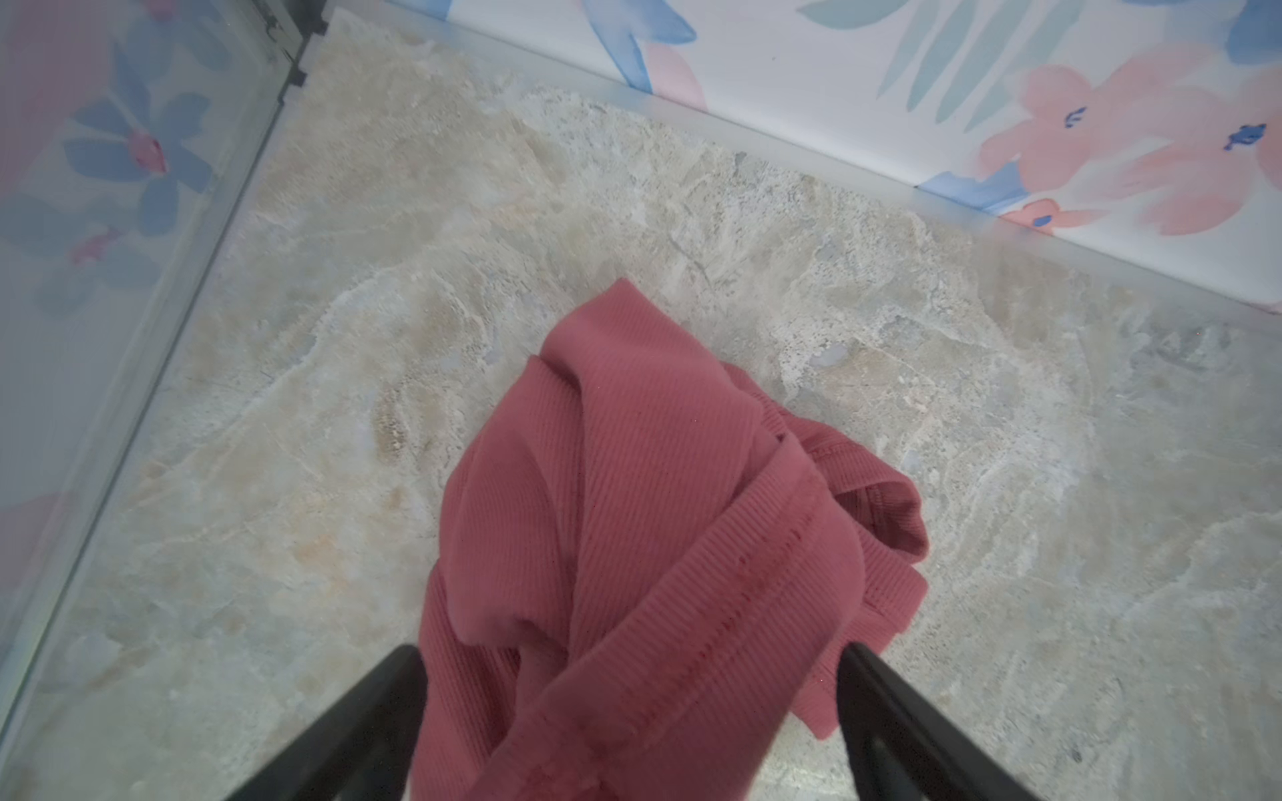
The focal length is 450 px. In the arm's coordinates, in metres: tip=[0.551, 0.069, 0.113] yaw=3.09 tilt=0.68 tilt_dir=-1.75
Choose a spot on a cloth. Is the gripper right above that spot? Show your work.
Cloth: pixel (678, 541)
Spot straight below the gripper: (627, 670)
Offset right in the picture ≈ 0.012 m
Offset up in the picture ≈ 0.025 m
Picture right, in the arm's axes = (cos(yaw), sin(yaw)) = (cos(3.09), sin(3.09)) = (-0.999, 0.052)
Picture up, in the arm's axes = (-sin(yaw), cos(yaw)) = (-0.052, -0.999)
Move = offset right × picture right + offset up × picture up = 0.012 × (-0.999, 0.052) + 0.025 × (-0.052, -0.999) = (-0.013, -0.024) m
Goal = tip + move = (0.551, 0.069) + (-0.013, -0.024) = (0.538, 0.045) m
Length of the move = √((-0.013)² + (-0.024)²) = 0.027 m
Lined up (within 0.02 m)? 0.027 ≥ 0.02, so no
